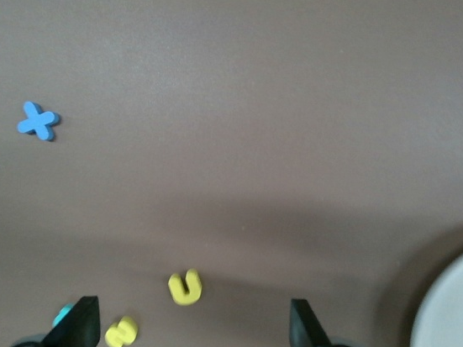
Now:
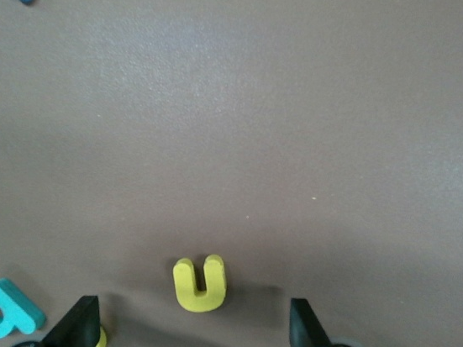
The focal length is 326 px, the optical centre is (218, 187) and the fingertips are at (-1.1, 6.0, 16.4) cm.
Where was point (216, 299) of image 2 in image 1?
[196, 294]
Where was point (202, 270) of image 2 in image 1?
[185, 280]
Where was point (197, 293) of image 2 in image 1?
[185, 293]
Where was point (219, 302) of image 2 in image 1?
[198, 296]
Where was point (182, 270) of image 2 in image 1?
[174, 281]
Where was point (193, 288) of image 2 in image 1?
[182, 290]
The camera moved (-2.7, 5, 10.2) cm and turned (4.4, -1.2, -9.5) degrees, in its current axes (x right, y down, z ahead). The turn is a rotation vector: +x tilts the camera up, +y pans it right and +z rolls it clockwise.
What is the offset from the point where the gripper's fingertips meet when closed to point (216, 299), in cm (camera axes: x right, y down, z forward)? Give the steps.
Match in image 1: (196, 294)
Lens distortion: small
With the camera's turn undone = (196, 294) rotated by (-4.4, 1.2, 9.5) degrees = (182, 317)
Parallax in x = 182 − 216 = -34 px
Pixels from centre = 182 − 218 = -36 px
Depth = (focal length × move right − pixels from centre × move ahead) ÷ parallax = (326 × (-2.7) − (-36) × 10.2) ÷ (-34) = (-880.2 − (-367.2)) ÷ (-34) = -513 ÷ (-34) = 15.1 cm
Right of the camera = (x − centre x) × depth ÷ focal length = (216 − 218) × 15.1 ÷ 326 = -0.1 cm
Down from the camera = (y − centre y) × depth ÷ focal length = (299 − 187) × 15.1 ÷ 326 = 5.2 cm
Offset = (right, down, depth) − fingertips = (-0.1, 5.2, 15.1) − (-1.1, 6.0, 16.4) = (1.0, -0.8, -1.3) cm
Between the fingers? yes
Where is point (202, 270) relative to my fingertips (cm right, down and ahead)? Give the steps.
Match in image 1: (185, 280)
Lens distortion: small
With the camera's turn undone = (185, 280) rotated by (-4.4, 1.2, 9.5) degrees = (174, 301)
Parallax in y = 301 − 270 = 31 px
Pixels from centre = 301 − 187 = 114 px
Depth = (focal length × move down − pixels from centre × move ahead) ÷ parallax = (326 × 5 − 114 × 10.2) ÷ 31 = (1630 − 1162.8) ÷ 31 = 467.2 ÷ 31 = 15.1 cm
Right of the camera = (x − centre x) × depth ÷ focal length = (202 − 218) × 15.1 ÷ 326 = -0.7 cm
Down from the camera = (y − centre y) × depth ÷ focal length = (270 − 187) × 15.1 ÷ 326 = 3.8 cm
Offset = (right, down, depth) − fingertips = (-0.7, 3.8, 15.1) − (-1.1, 6.0, 16.4) = (0.4, -2.2, -1.3) cm
Between the fingers? no
